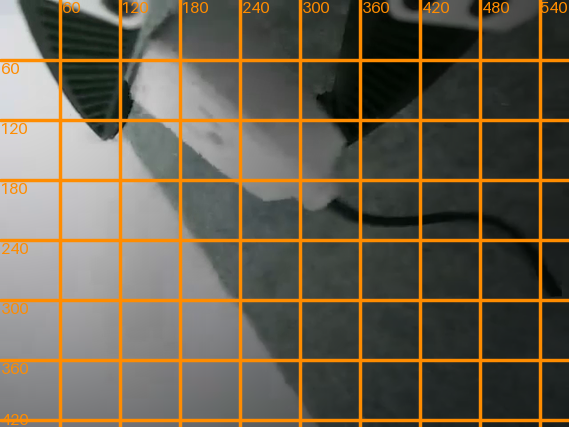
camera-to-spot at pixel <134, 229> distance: 0.27 m.
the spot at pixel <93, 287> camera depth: 0.24 m.
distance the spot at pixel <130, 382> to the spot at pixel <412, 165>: 0.19 m.
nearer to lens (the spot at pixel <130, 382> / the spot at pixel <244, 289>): The spot at pixel <130, 382>.
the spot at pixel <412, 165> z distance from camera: 0.19 m.
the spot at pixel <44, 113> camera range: 0.29 m.
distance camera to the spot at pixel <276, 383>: 0.26 m.
